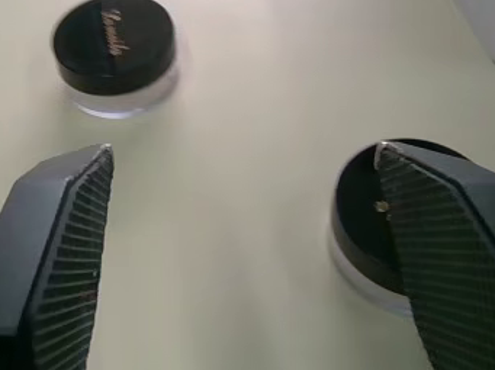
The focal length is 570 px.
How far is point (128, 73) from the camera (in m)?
0.222
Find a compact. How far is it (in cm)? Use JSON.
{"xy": [115, 39], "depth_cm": 23.2}
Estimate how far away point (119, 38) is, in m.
0.233
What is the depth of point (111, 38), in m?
0.233
